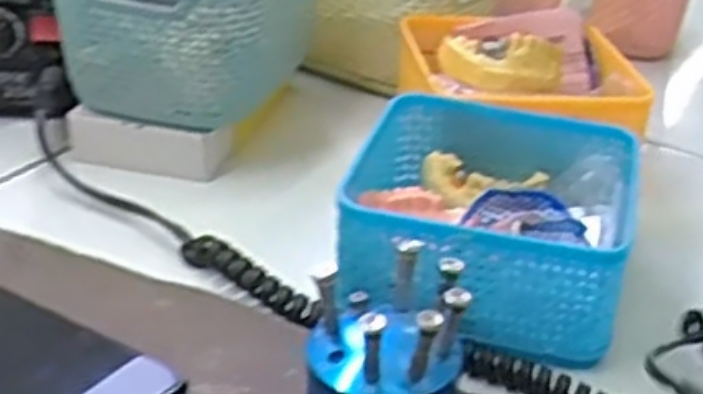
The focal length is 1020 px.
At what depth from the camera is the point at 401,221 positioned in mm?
431

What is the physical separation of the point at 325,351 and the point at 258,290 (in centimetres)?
9.6

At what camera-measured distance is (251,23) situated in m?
0.537

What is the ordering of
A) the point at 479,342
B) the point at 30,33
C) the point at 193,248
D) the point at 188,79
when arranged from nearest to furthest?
1. the point at 479,342
2. the point at 193,248
3. the point at 188,79
4. the point at 30,33

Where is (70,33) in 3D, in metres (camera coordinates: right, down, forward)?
(-0.144, -0.085, 0.556)

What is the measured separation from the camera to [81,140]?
58.0 cm

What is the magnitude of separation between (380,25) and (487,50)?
0.347 ft

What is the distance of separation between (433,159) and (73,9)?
0.199 m

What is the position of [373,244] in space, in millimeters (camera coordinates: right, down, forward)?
(10, 21, 438)

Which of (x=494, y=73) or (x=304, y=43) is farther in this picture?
(x=304, y=43)

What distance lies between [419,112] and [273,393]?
0.187 m

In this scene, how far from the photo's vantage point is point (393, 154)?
1.763ft

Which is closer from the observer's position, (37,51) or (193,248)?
(193,248)

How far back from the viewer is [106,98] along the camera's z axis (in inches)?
22.32

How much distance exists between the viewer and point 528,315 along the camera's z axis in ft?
1.417

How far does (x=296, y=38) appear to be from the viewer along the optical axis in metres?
0.622

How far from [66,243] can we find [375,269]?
0.164m

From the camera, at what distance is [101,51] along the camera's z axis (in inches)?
21.84

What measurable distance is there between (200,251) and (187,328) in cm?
5.4

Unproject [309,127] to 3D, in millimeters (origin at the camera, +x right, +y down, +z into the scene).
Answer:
(-25, -44, 655)

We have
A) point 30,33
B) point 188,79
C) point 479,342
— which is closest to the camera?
point 479,342

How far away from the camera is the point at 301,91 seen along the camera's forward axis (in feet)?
2.218

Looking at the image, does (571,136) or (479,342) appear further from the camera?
(571,136)
